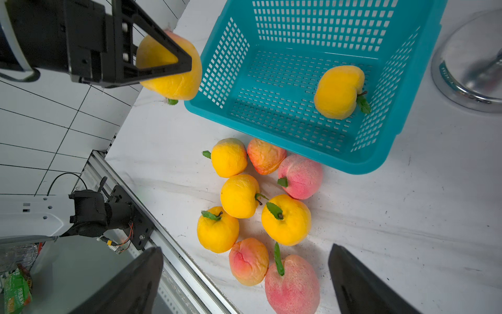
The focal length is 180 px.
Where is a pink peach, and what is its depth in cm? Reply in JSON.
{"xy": [248, 256], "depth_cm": 28.4}
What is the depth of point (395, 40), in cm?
28.5
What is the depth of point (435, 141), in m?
0.278
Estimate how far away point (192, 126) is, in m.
0.479
